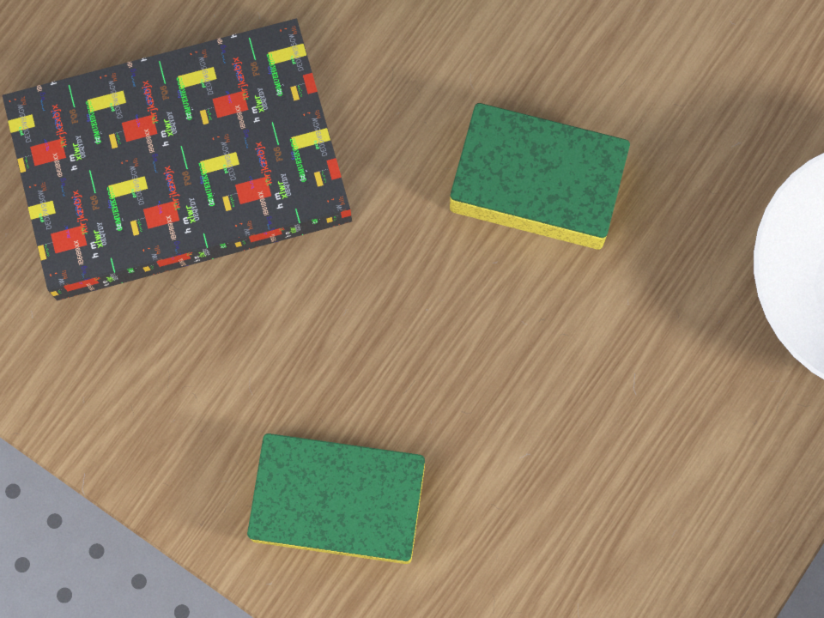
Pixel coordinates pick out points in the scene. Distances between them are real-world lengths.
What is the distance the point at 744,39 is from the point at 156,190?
435 mm

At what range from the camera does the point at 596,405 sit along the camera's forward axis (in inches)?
45.89

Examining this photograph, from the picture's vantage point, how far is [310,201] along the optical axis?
1.170m

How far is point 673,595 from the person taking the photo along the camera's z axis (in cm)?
113.5

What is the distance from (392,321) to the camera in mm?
1181

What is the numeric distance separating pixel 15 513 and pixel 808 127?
3.528 ft

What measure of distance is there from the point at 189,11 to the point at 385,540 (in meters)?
0.413

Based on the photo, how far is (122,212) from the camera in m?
1.169

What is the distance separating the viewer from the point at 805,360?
1126mm

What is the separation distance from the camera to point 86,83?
119.1cm

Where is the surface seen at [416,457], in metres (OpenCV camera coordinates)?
(0.003, 0.099, 1.131)

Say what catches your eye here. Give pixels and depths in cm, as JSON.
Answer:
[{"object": "book", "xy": [175, 160], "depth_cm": 117.7}]

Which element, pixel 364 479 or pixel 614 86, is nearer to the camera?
pixel 364 479

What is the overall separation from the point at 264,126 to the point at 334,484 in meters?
0.255

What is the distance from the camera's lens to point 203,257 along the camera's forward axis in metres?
1.184

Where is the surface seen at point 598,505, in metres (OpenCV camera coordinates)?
(0.126, 0.133, 1.150)
